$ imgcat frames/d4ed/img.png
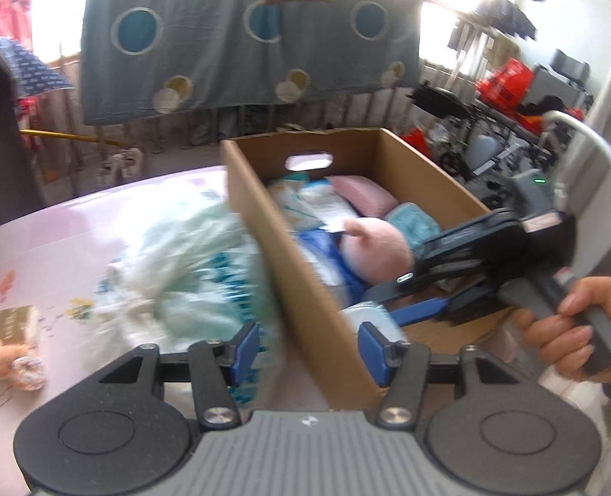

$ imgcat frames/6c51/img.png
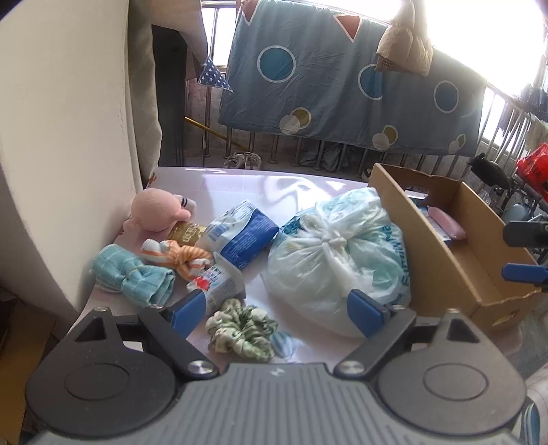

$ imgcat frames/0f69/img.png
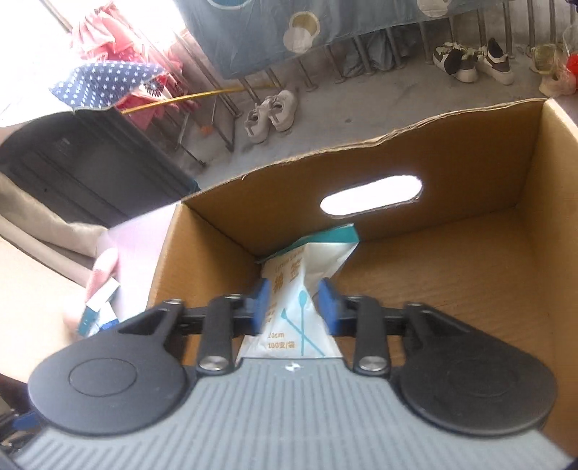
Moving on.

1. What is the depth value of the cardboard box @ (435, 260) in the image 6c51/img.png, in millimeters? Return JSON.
{"result_mm": 320}
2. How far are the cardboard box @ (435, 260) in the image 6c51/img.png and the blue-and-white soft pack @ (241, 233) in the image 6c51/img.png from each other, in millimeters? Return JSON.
{"result_mm": 297}
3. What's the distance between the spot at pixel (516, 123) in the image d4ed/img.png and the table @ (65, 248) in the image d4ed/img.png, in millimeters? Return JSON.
{"result_mm": 1706}
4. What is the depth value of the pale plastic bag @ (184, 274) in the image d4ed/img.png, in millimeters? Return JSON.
{"result_mm": 265}
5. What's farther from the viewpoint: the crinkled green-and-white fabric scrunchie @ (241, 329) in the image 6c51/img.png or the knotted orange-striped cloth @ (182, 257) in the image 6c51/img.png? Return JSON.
{"result": "knotted orange-striped cloth"}
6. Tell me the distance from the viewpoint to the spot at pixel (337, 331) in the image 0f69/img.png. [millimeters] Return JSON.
{"result_mm": 90}
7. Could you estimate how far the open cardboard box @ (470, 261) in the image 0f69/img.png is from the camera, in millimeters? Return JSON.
{"result_mm": 167}
